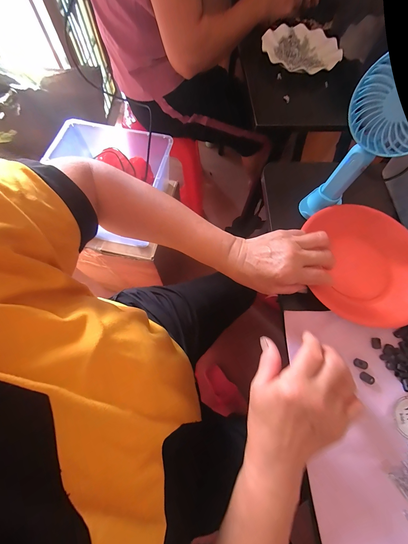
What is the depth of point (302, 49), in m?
0.53
